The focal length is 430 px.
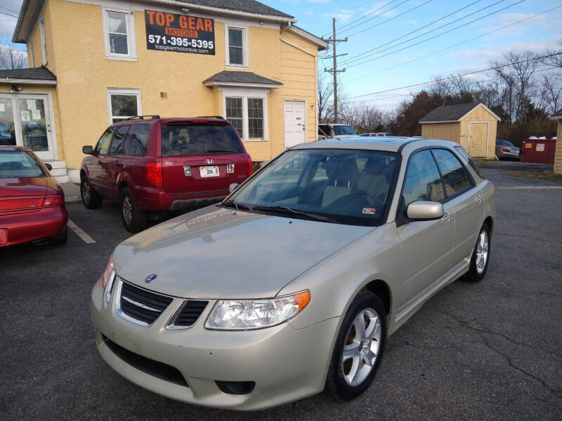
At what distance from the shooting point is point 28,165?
20.8ft

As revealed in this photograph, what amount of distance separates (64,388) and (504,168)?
2366 cm

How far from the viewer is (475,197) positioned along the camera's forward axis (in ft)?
14.5

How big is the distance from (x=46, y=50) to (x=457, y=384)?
15.3 metres

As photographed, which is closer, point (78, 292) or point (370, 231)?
point (370, 231)

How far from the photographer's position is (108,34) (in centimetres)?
1332

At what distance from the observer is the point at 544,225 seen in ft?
25.1

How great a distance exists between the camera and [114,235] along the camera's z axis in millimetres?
6895

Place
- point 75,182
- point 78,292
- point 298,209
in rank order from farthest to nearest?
point 75,182 > point 78,292 > point 298,209

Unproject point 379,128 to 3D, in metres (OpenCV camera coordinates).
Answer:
(10.33, -8.57, 45.25)

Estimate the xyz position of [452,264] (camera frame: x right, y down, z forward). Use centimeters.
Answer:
(156, 49, 395)

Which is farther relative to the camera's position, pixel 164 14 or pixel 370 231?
pixel 164 14

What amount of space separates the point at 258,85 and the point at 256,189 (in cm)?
1241

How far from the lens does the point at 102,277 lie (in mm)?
2941

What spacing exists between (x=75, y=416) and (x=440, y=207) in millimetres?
2688

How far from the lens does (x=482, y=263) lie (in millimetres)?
4758

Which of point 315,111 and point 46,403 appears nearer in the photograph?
point 46,403

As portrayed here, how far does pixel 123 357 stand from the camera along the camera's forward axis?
2.49m

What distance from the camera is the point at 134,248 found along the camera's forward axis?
9.71 ft

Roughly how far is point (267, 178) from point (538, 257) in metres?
4.01

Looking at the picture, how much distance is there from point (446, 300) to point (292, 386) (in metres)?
2.55

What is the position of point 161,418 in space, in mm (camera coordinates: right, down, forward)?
(-685, 1198, 2486)

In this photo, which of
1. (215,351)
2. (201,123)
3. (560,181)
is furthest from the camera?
(560,181)
